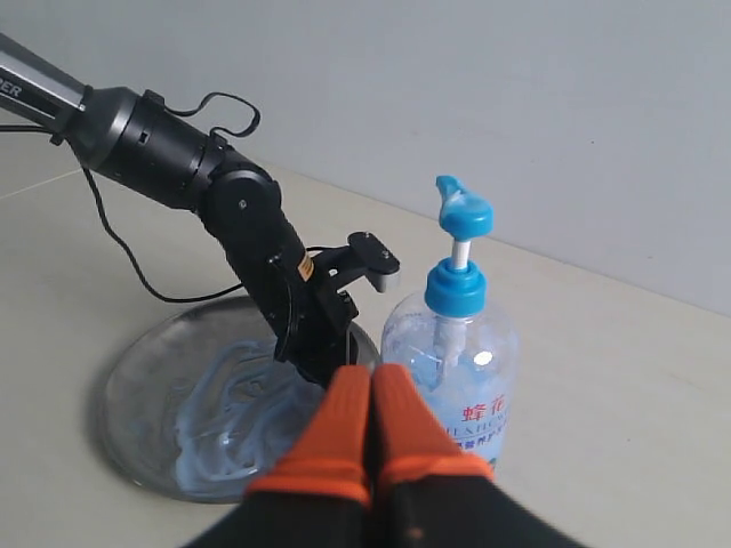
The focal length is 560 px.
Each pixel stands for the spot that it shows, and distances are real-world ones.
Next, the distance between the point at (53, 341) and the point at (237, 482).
28 cm

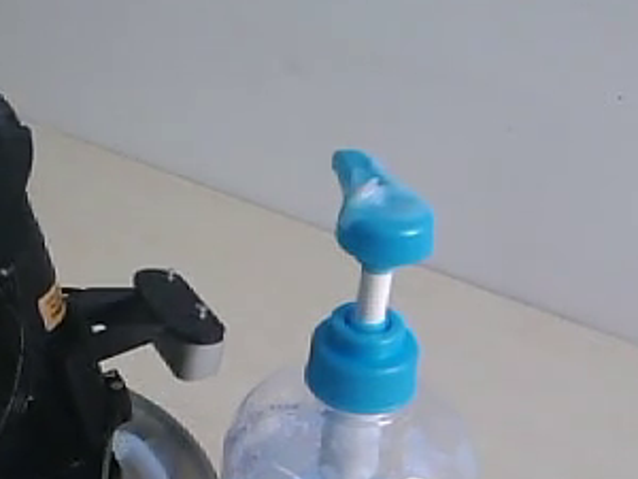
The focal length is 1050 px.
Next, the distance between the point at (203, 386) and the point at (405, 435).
34 cm

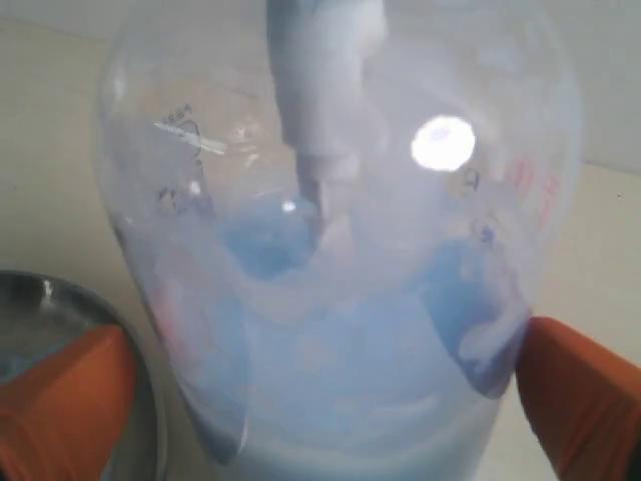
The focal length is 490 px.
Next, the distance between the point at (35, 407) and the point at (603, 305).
26 cm

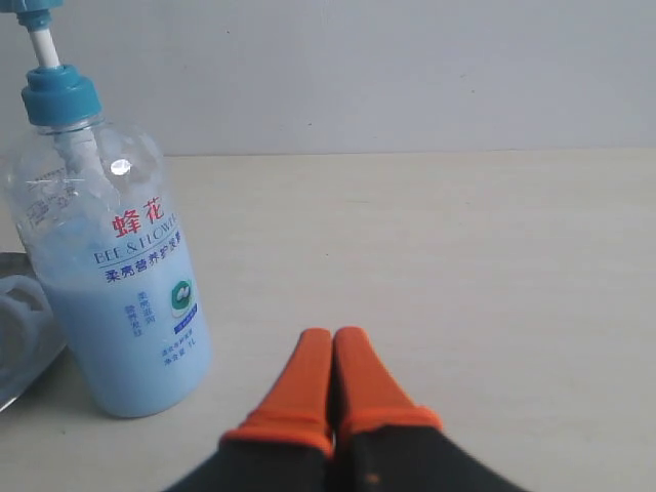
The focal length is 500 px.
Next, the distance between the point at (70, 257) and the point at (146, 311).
6 cm

